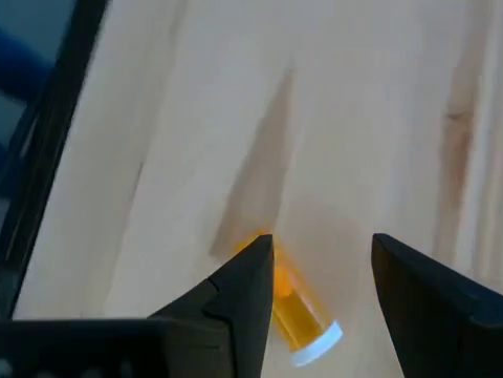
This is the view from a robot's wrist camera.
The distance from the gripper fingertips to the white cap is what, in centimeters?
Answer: Something like 8.0cm.
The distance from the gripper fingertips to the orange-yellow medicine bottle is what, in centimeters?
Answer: Something like 7.2cm.
